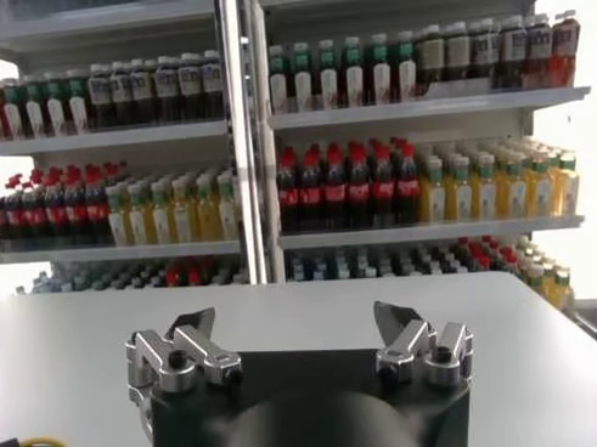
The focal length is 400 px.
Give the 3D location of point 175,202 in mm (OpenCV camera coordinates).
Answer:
(-384, -66, 1245)

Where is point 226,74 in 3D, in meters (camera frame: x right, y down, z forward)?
(-0.183, -0.378, 1.022)

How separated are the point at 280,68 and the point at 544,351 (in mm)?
984

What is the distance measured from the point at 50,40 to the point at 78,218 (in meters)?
0.586

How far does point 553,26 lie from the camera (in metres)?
1.099

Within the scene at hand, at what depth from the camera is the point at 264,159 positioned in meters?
1.170

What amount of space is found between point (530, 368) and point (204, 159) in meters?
1.308

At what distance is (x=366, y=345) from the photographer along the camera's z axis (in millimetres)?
491

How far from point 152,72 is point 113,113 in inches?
7.07

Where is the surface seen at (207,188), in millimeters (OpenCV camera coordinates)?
(-282, -106, 1235)

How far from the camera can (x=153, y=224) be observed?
127.1cm

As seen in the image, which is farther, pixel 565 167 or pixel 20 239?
pixel 20 239

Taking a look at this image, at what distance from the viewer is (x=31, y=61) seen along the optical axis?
153.4 cm

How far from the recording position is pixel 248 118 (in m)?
1.067

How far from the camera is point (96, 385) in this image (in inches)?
17.81

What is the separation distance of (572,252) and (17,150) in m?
2.005

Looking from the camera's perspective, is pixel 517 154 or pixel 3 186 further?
pixel 3 186

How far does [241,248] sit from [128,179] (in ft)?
1.733

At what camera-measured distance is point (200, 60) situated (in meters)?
1.199

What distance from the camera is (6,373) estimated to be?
19.32 inches
